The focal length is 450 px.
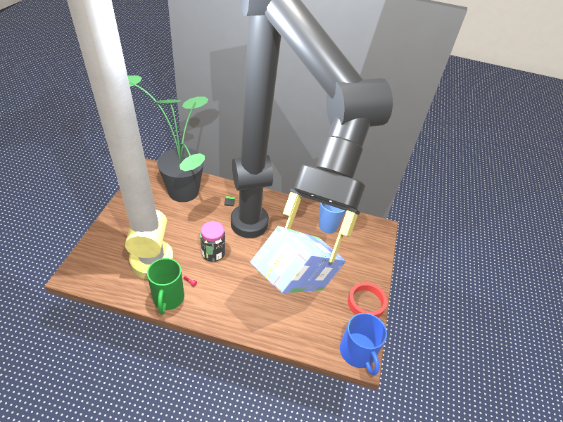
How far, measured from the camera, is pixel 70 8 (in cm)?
65.5

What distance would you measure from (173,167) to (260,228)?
29.4 centimetres

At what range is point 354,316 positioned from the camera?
0.984 m

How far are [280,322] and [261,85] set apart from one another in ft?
1.786

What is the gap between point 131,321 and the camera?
202.9cm

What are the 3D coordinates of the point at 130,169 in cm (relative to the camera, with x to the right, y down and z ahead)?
(-29.5, -8.0, 87.5)

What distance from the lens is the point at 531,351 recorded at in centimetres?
210.8

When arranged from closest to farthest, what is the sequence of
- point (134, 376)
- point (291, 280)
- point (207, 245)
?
point (291, 280), point (207, 245), point (134, 376)

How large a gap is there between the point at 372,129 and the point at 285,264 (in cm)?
91.8

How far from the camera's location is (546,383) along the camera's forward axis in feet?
6.573

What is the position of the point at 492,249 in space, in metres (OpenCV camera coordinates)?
(1.193, 0.216, 2.526)

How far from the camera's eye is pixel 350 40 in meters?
1.277

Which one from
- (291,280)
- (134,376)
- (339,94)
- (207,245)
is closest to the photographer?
(291,280)

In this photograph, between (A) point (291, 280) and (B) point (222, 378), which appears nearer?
(A) point (291, 280)

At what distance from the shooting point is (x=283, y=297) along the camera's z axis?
43.72 inches

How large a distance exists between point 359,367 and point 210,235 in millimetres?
463

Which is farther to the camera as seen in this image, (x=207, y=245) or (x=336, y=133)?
(x=207, y=245)

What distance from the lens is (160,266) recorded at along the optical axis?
1.046 metres

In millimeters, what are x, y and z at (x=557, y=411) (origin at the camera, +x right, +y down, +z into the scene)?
(1183, 860, 1922)

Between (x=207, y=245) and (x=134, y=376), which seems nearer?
(x=207, y=245)

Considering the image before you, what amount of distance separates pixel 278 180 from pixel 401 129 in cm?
51.7

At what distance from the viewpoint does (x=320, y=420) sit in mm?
1808

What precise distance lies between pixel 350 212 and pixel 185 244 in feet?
1.963
